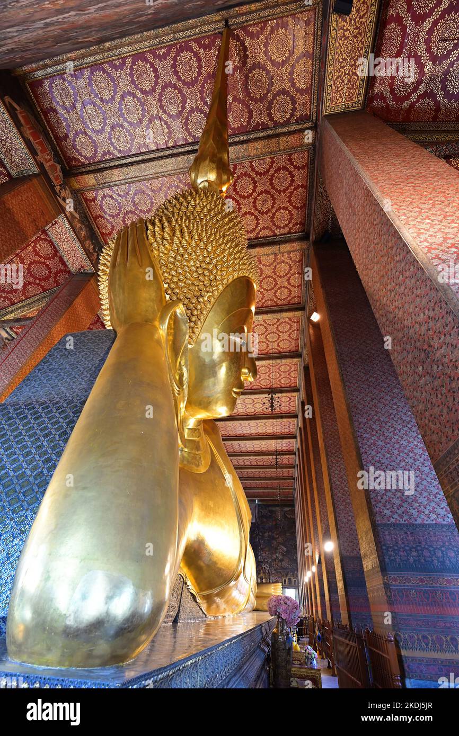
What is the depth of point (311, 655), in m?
4.145
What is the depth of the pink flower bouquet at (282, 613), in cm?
281.4
